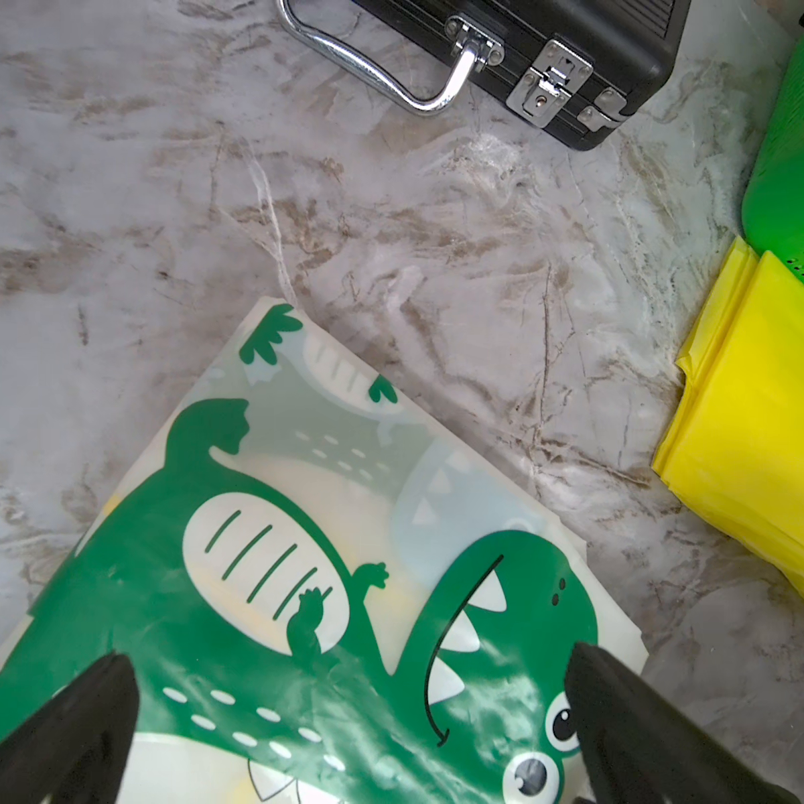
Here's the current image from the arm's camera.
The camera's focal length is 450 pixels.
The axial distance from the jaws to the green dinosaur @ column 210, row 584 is 5.4 cm.
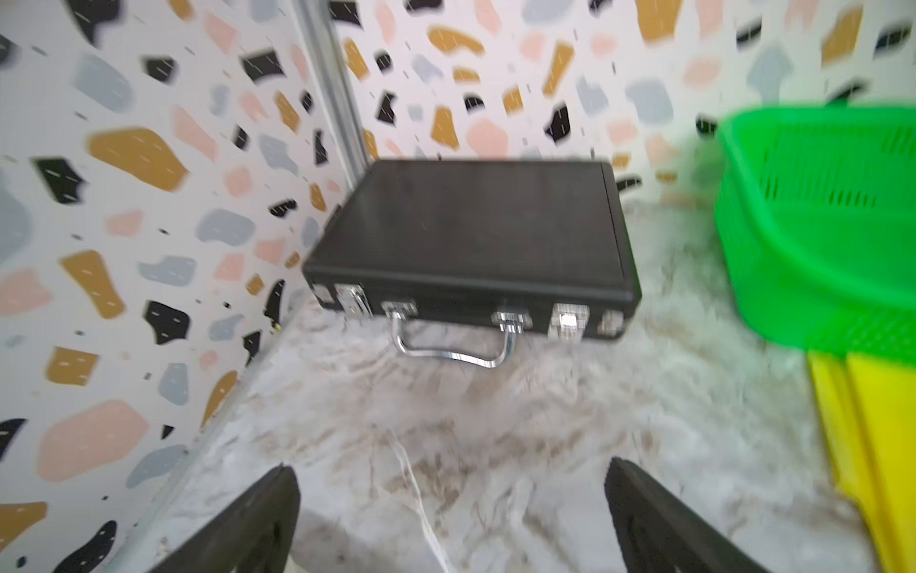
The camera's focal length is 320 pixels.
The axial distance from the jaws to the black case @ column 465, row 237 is 22.8 cm.
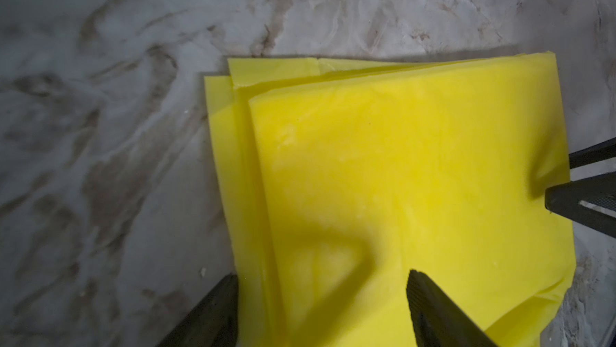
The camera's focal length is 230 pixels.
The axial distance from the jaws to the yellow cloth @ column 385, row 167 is 3.5 cm.
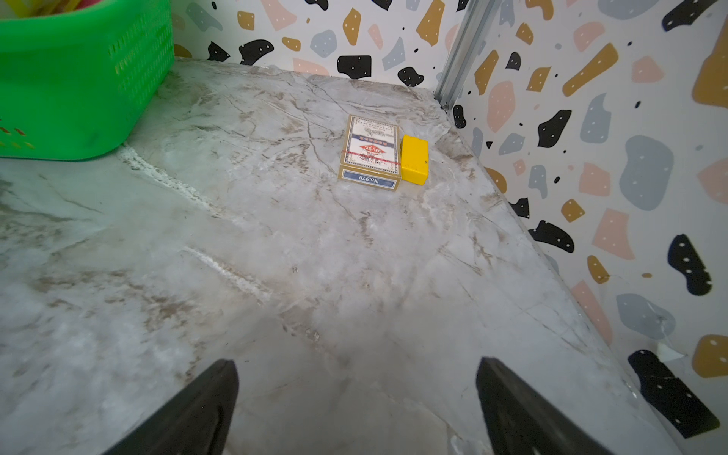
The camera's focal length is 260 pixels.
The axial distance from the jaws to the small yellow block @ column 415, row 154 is 21.7 cm.
